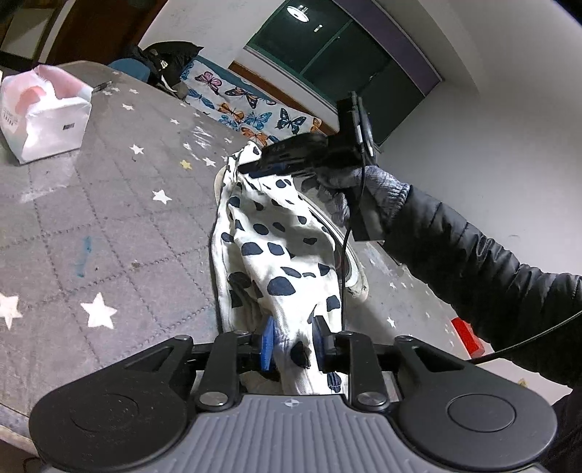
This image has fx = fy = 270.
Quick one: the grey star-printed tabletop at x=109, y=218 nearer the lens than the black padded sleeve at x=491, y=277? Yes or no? yes
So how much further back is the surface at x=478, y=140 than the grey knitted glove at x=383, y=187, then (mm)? 1693 mm
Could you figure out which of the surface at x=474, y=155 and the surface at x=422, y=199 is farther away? the surface at x=474, y=155
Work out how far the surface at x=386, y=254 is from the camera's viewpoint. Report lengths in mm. 730 mm
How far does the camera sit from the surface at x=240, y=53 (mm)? 1959 mm
